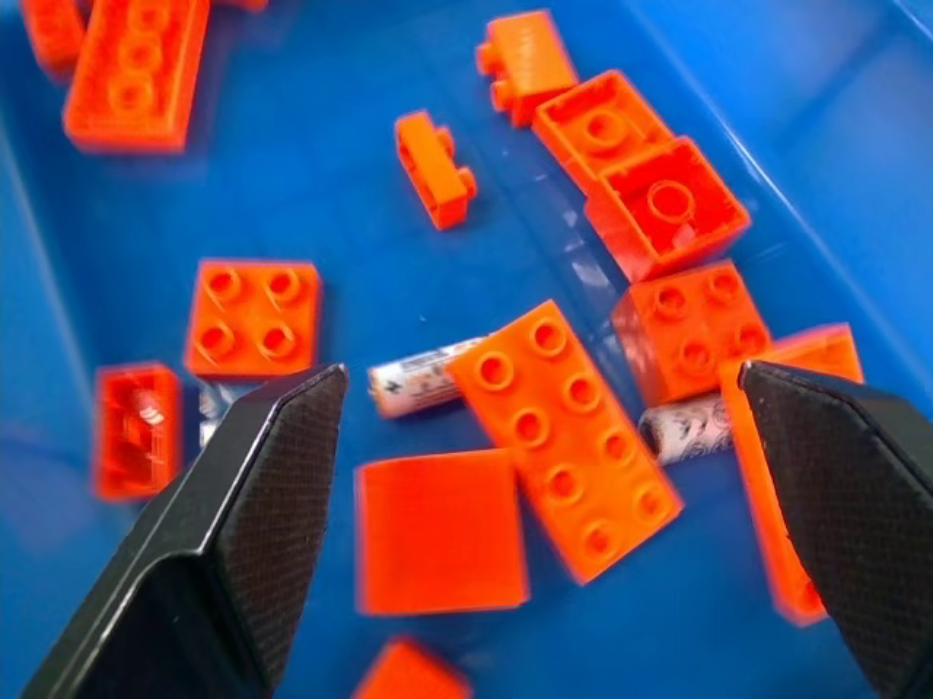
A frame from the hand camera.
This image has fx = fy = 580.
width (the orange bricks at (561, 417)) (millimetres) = 29
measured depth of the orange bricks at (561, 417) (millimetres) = 133
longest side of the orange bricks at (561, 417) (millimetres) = 57
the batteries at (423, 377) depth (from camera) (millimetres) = 138
